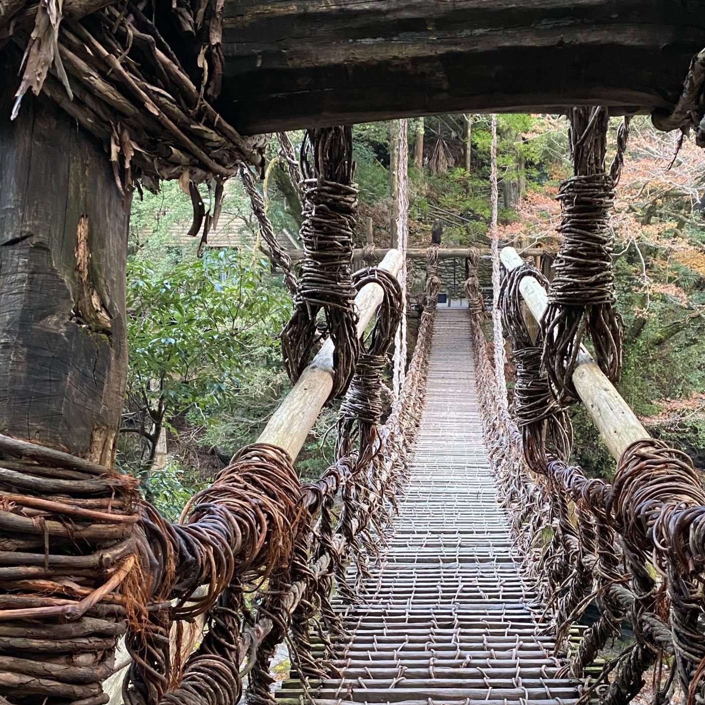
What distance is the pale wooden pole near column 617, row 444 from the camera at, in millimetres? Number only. 3395
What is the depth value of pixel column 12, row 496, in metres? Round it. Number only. 1.66
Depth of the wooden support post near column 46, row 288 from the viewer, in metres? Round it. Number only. 1.86
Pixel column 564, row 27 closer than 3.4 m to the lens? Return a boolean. true
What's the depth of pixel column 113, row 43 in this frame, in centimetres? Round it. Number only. 187
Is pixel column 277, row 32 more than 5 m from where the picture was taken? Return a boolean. false
